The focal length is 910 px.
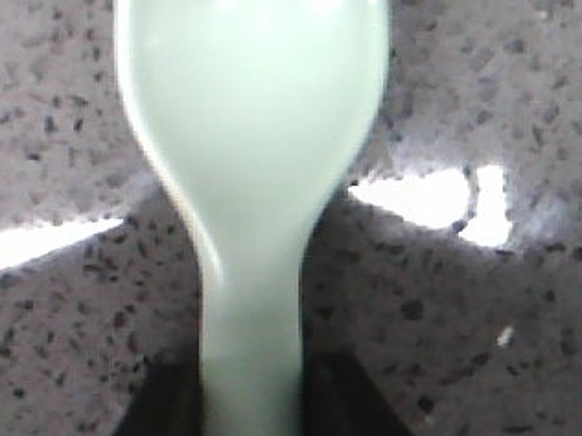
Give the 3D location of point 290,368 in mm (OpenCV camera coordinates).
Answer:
(0, 19, 116)

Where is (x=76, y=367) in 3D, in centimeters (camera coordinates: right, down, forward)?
(-3.0, 2.1, 12.6)

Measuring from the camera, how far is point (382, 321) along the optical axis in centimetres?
12.5

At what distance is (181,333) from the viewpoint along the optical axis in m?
0.125

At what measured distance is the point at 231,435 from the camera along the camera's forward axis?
116mm

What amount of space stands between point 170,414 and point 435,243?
0.044 metres

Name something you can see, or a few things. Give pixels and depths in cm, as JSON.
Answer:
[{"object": "spoon", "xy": [253, 50], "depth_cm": 10.8}]

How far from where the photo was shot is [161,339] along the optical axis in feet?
0.410

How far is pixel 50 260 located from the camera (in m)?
0.122

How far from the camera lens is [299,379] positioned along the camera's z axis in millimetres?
117

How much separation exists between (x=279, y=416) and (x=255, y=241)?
2.3 cm

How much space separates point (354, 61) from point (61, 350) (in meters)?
0.056

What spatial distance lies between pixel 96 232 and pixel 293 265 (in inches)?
1.08

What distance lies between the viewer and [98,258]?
12.2cm

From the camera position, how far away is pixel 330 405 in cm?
10.4
